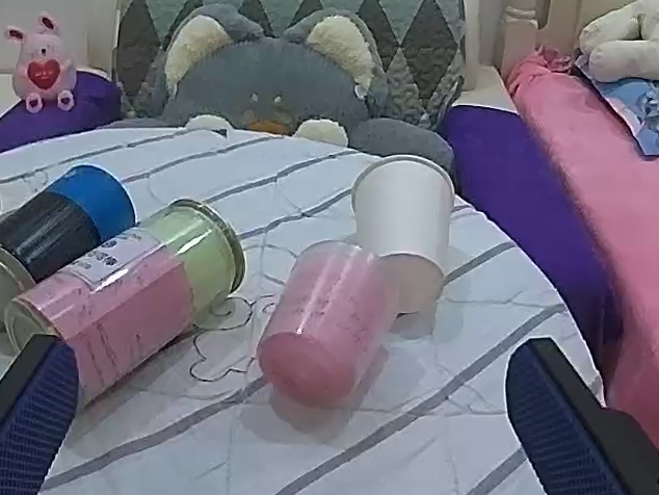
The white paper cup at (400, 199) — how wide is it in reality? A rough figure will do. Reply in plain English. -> I'd estimate 6 cm.
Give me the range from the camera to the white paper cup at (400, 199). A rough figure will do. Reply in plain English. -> Looks like 40 cm.
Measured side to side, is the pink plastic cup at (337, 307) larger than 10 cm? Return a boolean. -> false
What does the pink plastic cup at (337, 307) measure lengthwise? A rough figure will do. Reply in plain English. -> 8 cm or so.
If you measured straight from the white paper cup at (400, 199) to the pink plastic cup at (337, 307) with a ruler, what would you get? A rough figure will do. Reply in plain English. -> 11 cm or so.
